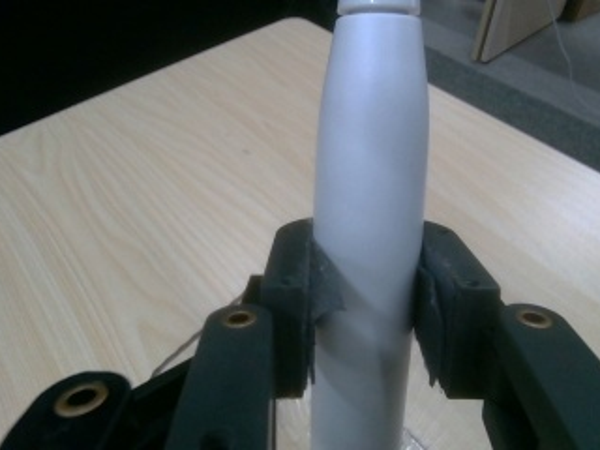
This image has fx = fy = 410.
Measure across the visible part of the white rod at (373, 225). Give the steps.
Actual size ≈ 2.3 cm
Edge pixels: (313, 222), (420, 228)
Apparent size = √((420 − 313)² + (228 − 222)²) = 107 px
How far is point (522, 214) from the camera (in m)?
0.314
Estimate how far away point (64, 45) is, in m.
0.487
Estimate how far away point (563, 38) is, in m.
1.588
